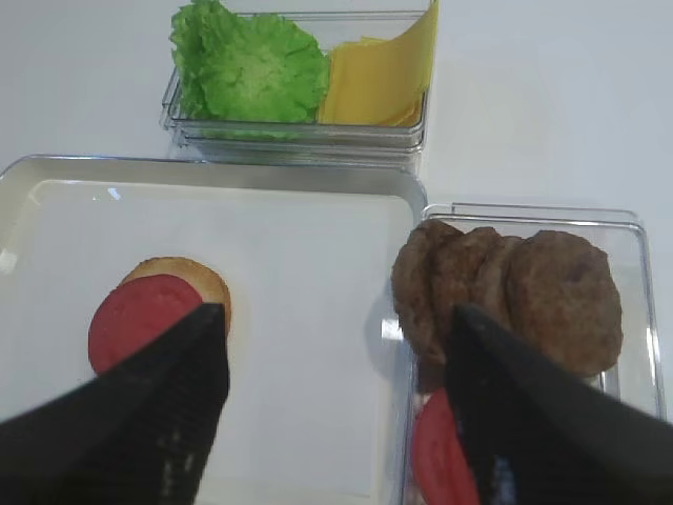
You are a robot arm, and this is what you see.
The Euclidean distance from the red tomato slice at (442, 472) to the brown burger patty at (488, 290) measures 10.2 cm.
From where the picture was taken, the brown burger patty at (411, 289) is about 29.4 cm away.
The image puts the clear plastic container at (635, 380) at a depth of 32.1 cm.
